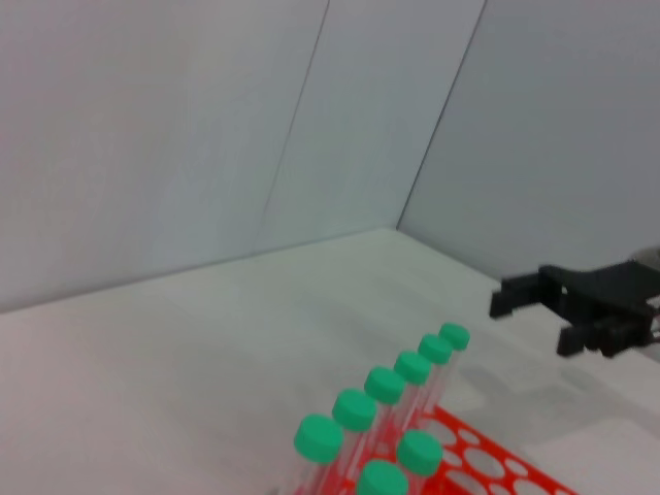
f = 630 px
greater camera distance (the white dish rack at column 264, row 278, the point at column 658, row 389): white dish rack not found
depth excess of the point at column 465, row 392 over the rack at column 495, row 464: 0.172 metres
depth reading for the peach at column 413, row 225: can't see any peach
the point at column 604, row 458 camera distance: 0.587 metres
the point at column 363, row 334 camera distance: 0.653 metres
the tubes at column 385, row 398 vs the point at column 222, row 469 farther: the point at column 222, row 469
